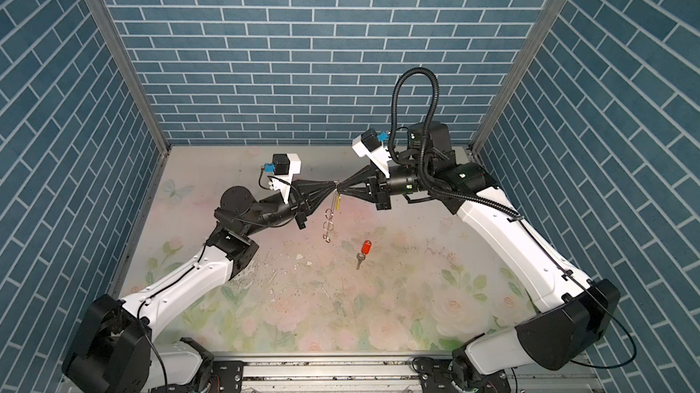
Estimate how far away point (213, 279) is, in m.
0.549
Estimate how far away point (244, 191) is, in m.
0.572
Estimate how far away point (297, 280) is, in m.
0.906
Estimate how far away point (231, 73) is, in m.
1.032
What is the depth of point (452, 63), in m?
1.010
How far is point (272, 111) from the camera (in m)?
1.150
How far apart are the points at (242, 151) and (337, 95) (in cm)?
41.2
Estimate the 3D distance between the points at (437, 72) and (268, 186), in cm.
72.1
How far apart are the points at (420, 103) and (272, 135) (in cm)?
54.6
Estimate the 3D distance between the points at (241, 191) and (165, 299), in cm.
20.3
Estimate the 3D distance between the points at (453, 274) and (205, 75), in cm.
95.5
